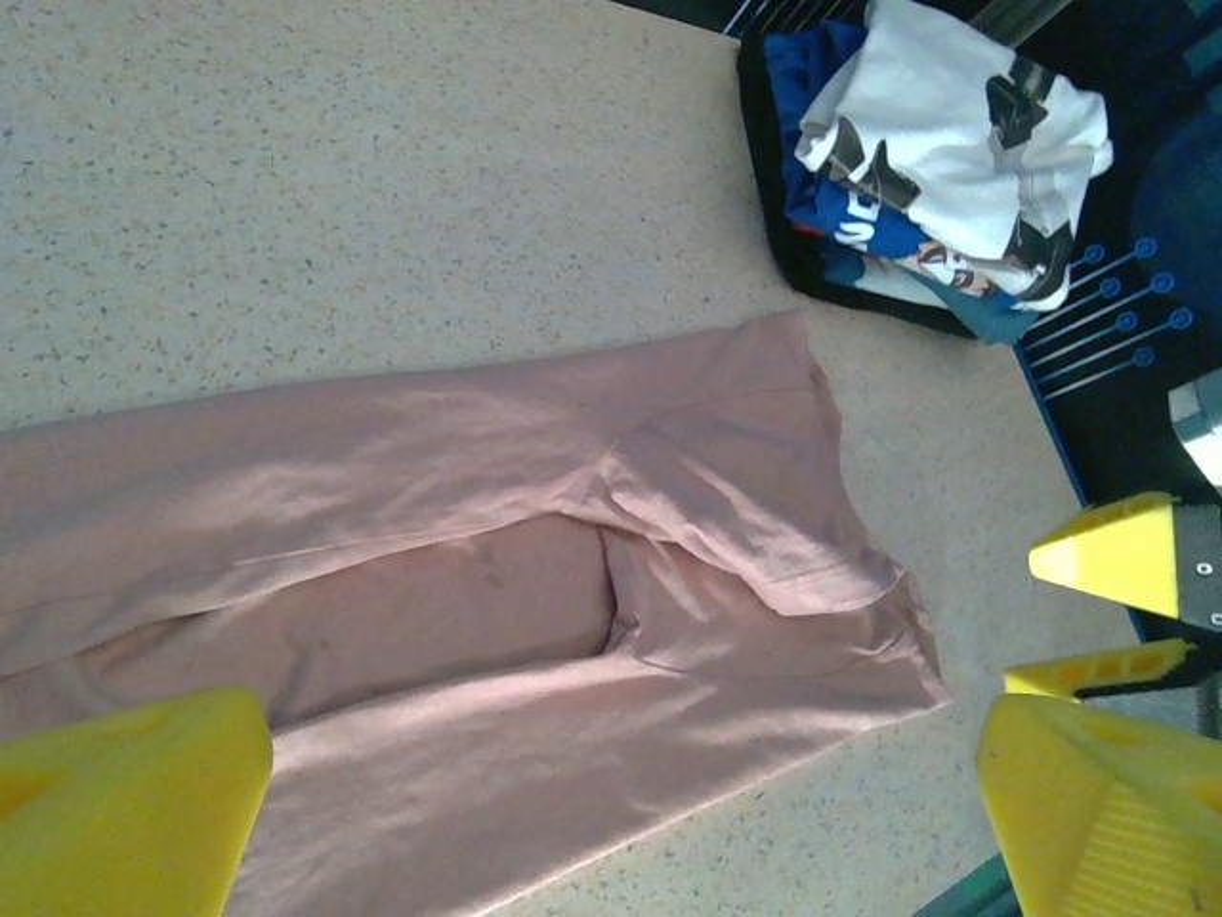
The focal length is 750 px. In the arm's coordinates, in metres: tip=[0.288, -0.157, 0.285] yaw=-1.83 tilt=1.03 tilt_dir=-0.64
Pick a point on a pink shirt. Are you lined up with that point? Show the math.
Pink shirt: at (478, 554)
Going straight down, the gripper lands at: (282, 783)
Error right in the picture ≈ 0.074 m
Error up in the picture ≈ 0.111 m
Picture right, in the arm's axes = (cos(yaw), sin(yaw)) = (cos(-1.83), sin(-1.83)) = (-0.256, -0.967)
Picture up, in the arm's axes = (-sin(yaw), cos(yaw)) = (0.967, -0.256)
Move = error right × picture right + error up × picture up = 0.074 × (-0.256, -0.967) + 0.111 × (0.967, -0.256) = (0.088, -0.100) m
Goal = tip + move = (0.288, -0.157) + (0.088, -0.100) = (0.376, -0.257) m
Length of the move = √(0.088² + (-0.100)²) = 0.133 m
Lined up (within 0.02 m)? 0.133 ≥ 0.02, so no
